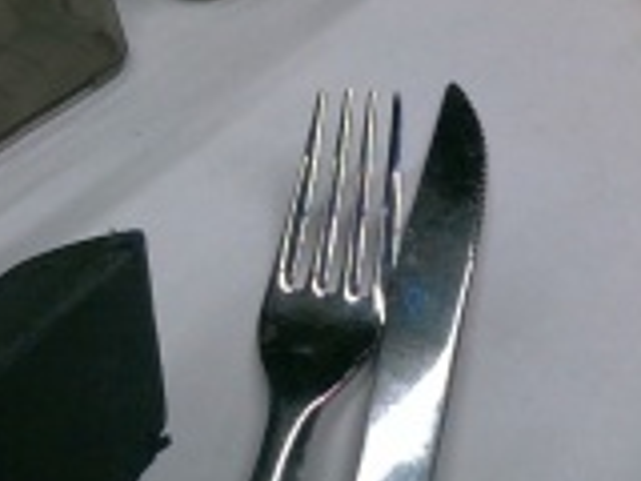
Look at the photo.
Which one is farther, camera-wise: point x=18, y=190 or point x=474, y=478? point x=18, y=190
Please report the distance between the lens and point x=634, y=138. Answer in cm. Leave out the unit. 19.6
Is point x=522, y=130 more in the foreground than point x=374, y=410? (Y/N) N
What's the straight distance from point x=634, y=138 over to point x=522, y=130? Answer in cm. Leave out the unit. 2.7
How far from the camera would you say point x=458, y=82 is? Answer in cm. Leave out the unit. 21.2
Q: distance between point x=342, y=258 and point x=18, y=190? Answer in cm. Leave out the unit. 7.2
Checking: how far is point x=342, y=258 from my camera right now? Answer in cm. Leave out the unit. 17.8
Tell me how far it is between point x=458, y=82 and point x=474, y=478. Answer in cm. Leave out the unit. 10.2
